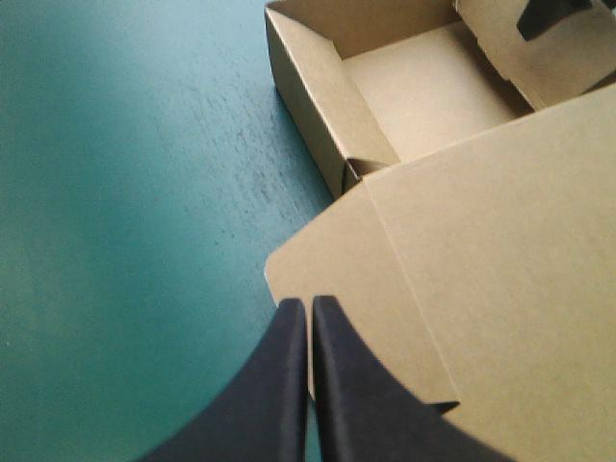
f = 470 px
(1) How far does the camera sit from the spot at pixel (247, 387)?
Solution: roughly 78 mm
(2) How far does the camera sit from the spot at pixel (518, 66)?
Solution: roughly 477 mm
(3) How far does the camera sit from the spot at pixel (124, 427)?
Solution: roughly 378 mm
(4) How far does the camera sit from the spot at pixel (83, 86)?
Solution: roughly 544 mm
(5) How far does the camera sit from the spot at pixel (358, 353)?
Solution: roughly 88 mm
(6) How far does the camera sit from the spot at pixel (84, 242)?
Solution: roughly 453 mm
